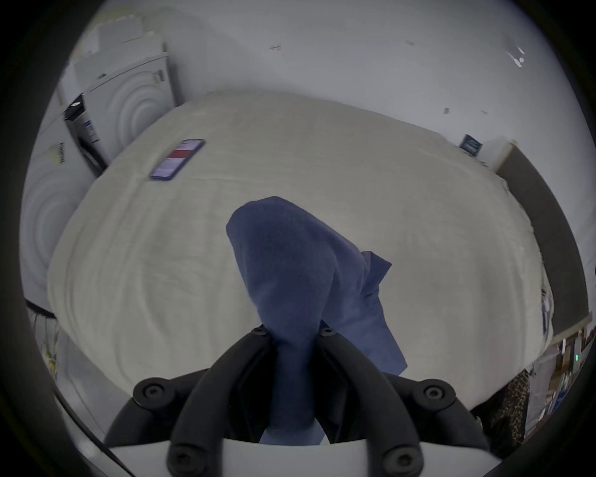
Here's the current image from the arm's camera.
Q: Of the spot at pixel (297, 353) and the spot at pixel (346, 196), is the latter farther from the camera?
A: Yes
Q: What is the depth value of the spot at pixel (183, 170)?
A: I'd say 363 mm.
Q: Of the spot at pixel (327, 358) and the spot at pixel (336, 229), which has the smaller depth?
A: Going with the spot at pixel (327, 358).
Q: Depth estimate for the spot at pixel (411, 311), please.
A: About 244 mm from the camera.
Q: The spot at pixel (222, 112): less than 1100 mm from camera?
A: Yes
